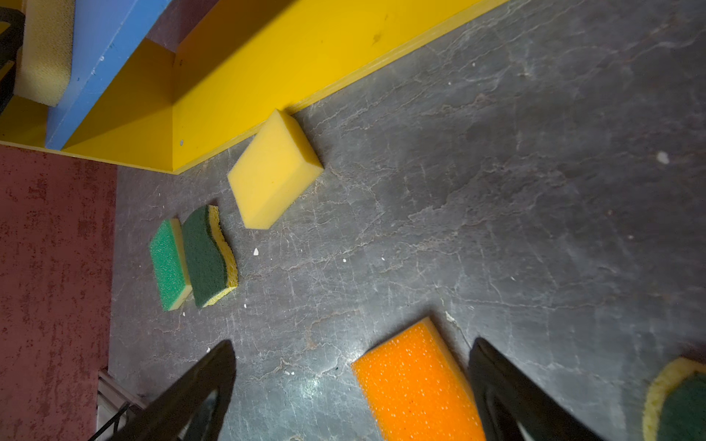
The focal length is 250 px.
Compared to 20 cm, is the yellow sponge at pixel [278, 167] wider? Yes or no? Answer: No.
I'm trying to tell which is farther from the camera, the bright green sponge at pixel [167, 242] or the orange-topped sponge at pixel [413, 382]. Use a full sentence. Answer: Of the bright green sponge at pixel [167, 242] and the orange-topped sponge at pixel [413, 382], the one with the larger depth is the bright green sponge.
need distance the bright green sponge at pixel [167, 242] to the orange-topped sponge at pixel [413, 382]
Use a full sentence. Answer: Taking depth into account, the bright green sponge at pixel [167, 242] and the orange-topped sponge at pixel [413, 382] are 38.7 cm apart.
